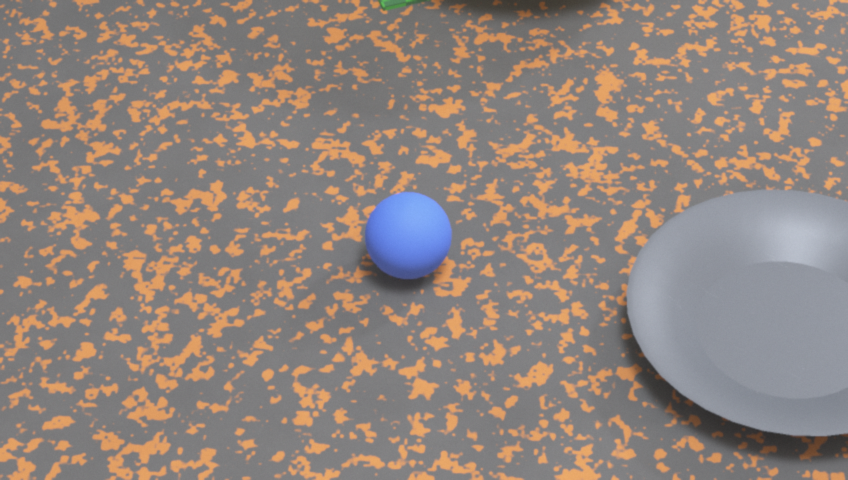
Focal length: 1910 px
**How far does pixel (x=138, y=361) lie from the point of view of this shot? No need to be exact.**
85 centimetres

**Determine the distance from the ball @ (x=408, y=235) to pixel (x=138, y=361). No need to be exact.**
13 centimetres

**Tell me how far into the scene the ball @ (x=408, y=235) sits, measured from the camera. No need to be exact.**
86 centimetres

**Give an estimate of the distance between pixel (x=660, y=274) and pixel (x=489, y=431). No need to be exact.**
11 centimetres

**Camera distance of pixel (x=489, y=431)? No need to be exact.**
82 centimetres

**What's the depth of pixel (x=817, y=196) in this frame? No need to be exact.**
89 centimetres

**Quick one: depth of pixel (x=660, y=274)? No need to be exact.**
86 centimetres

